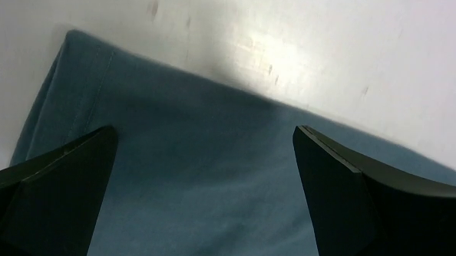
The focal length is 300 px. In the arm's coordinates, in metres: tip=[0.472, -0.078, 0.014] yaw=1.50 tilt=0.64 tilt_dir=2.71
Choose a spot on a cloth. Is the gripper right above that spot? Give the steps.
Cloth: pixel (203, 202)
Going straight down, the gripper lands at: (200, 126)
Gap right in the image: about 0.001 m
Gap up in the image: about -0.047 m
Image right, in the arm's axes = (cos(yaw), sin(yaw)) = (cos(1.50), sin(1.50)) = (0.071, 0.997)
Image up, in the arm's axes = (-sin(yaw), cos(yaw)) = (-0.997, 0.071)
Move = gap right * image right + gap up * image up = 0.001 * (0.071, 0.997) + (-0.047) * (-0.997, 0.071) = (0.047, -0.002) m
New position = tip + move = (0.472, -0.078) + (0.047, -0.002) = (0.519, -0.080) m
Distance to move = sqrt(0.047^2 + (-0.002)^2) = 0.047 m
Lined up (within 0.02 m)? 0.047 >= 0.02, so no
